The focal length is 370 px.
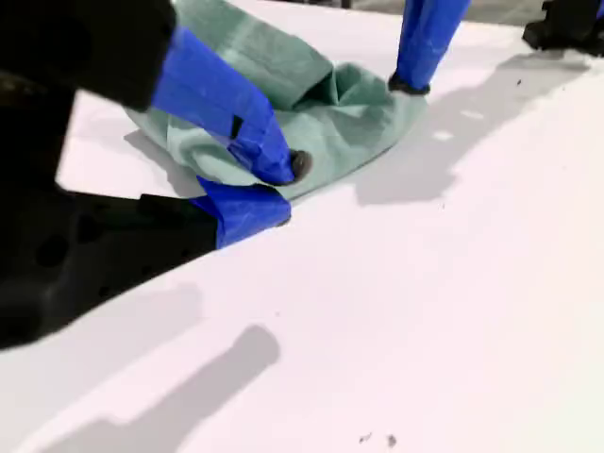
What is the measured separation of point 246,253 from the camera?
13.7 cm

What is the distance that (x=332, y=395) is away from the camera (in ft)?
0.319

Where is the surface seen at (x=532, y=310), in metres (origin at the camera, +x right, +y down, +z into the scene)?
(0.069, 0.024, 0.112)

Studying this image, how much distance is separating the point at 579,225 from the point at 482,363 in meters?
0.073

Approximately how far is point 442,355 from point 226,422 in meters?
0.061

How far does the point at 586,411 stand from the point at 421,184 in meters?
0.096

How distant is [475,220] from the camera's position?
14.2 cm

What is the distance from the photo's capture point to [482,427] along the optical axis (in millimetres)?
91

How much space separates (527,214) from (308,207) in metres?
0.085

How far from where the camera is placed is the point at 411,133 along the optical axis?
191 millimetres

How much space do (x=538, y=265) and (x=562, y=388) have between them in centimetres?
4.2

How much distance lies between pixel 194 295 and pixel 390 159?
10.7cm

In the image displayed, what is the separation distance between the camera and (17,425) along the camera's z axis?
97mm

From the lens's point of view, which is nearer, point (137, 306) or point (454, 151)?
point (137, 306)

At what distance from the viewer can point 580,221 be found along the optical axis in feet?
0.450

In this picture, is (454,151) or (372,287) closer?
(372,287)

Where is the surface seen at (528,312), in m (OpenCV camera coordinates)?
(0.068, 0.025, 0.112)

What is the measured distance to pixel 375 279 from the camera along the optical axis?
12.5 cm

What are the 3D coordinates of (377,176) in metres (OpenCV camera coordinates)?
(0.033, -0.024, 0.166)

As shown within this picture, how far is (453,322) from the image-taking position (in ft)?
0.365

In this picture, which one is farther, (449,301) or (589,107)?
(589,107)
